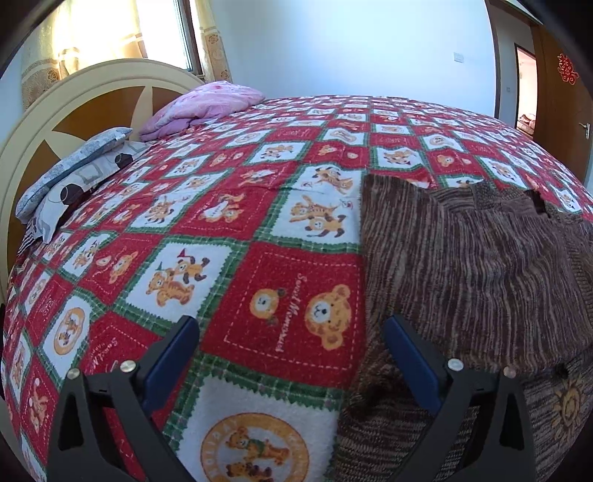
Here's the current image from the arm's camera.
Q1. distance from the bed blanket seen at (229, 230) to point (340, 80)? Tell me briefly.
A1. Somewhere around 196.8 cm.

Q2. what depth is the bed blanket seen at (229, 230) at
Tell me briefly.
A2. It's about 18.7 cm away.

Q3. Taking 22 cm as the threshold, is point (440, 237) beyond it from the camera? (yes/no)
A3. no

